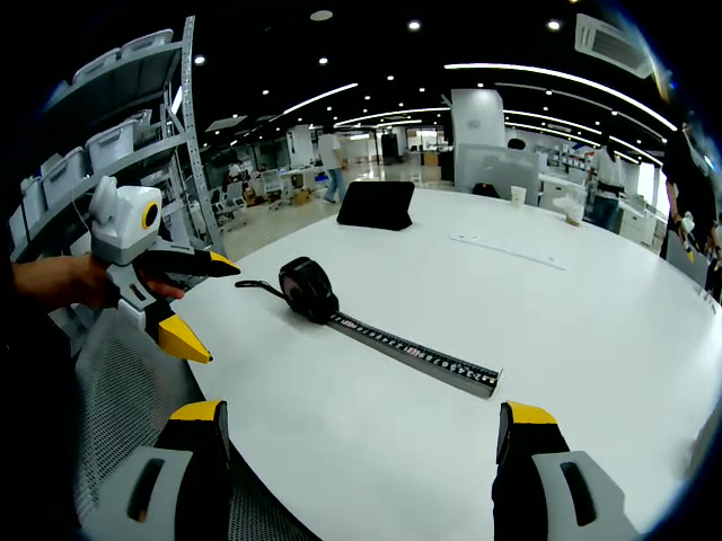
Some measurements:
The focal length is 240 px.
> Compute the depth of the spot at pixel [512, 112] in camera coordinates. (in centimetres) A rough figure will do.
roughly 370 cm
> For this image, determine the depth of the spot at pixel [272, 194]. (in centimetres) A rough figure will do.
roughly 450 cm
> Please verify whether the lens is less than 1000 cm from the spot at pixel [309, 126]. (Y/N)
Y
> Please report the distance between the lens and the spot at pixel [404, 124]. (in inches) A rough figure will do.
roughly 183 in
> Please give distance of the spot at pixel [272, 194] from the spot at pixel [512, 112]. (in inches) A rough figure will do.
roughly 234 in
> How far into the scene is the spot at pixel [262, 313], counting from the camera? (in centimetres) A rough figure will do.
roughly 37 cm
